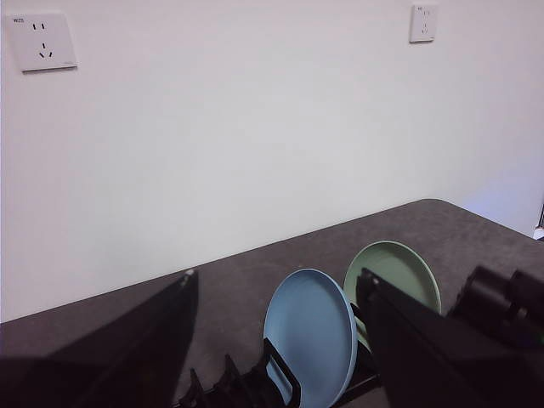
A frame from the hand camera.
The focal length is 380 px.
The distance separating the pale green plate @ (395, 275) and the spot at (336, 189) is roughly 0.416m.
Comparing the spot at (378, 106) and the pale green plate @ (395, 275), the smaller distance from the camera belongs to the pale green plate @ (395, 275).
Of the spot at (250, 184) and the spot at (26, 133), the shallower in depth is the spot at (26, 133).
